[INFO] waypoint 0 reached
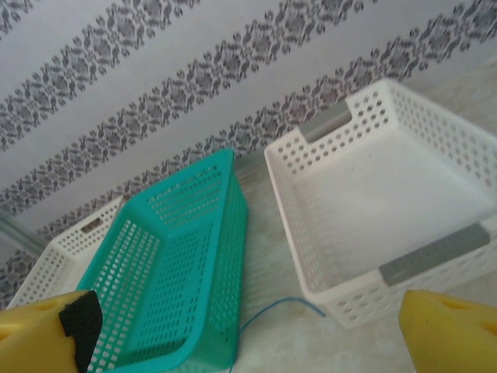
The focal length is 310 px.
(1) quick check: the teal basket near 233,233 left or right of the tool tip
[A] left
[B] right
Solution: [A] left
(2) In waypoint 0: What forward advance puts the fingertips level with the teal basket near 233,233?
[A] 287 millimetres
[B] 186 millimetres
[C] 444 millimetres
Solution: [A] 287 millimetres
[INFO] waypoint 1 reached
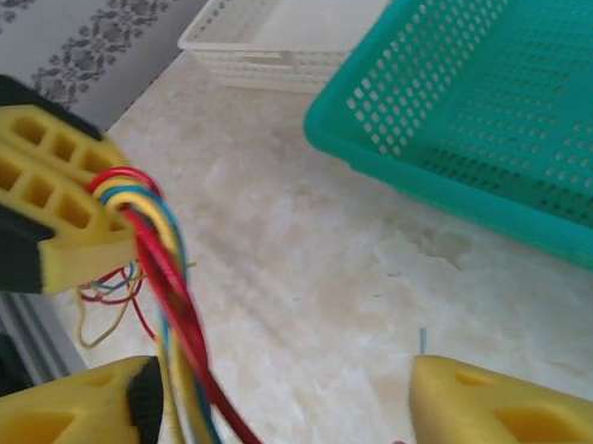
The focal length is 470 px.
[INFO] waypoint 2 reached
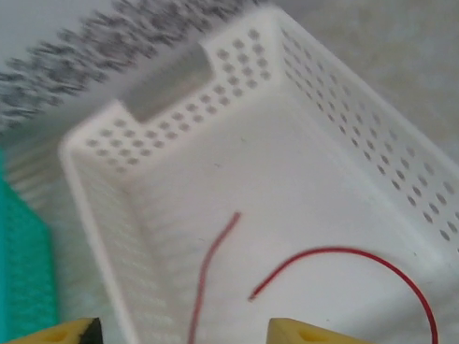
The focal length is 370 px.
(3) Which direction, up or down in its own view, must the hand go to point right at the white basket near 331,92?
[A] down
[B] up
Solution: [B] up
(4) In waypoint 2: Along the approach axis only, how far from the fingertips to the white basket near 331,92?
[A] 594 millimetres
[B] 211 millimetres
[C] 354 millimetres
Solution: [B] 211 millimetres
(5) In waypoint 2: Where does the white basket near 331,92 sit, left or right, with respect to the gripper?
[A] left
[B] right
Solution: [B] right
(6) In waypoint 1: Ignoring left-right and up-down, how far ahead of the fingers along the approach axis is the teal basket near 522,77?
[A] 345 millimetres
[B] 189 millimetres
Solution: [A] 345 millimetres
